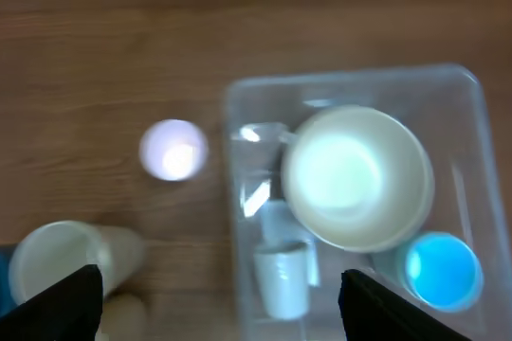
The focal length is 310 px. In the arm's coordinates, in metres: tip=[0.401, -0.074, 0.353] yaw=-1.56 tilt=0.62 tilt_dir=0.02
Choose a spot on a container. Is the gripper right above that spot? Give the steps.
Container: at (450, 80)
Going straight down, the gripper lands at: (224, 234)
Error right in the image ~ 0.251 m
Error up in the image ~ 0.173 m
Image right, in the arm's axes = (cos(yaw), sin(yaw)) = (cos(-1.56), sin(-1.56)) = (0.011, -1.000)
Image up, in the arm's axes = (-sin(yaw), cos(yaw)) = (1.000, 0.011)
Move = error right * image right + error up * image up = 0.251 * (0.011, -1.000) + 0.173 * (1.000, 0.011) = (0.176, -0.249) m
Goal = tip + move = (0.401, -0.074) + (0.176, -0.249) = (0.577, -0.323) m
Length of the move = sqrt(0.176**2 + (-0.249)**2) = 0.305 m
Lined up (within 0.02 m)? 0.305 >= 0.02, so no
